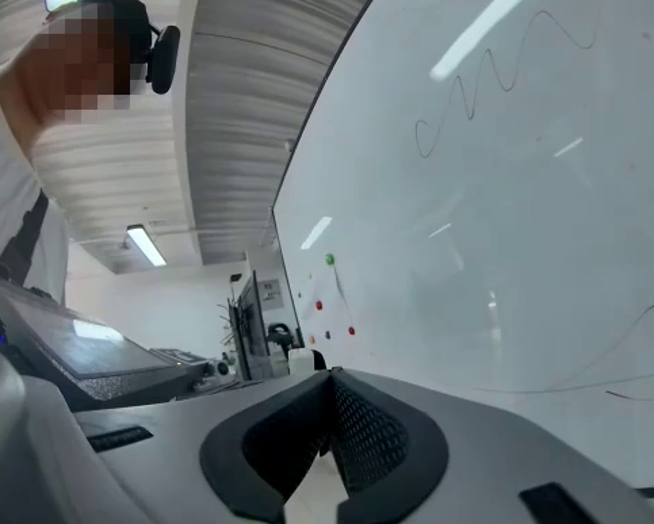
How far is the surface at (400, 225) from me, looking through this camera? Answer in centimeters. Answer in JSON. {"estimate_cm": 34.6}
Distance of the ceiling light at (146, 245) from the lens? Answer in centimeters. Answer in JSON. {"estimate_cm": 231.7}
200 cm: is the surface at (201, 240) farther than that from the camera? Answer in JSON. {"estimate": true}
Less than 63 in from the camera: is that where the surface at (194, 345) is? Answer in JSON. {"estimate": false}
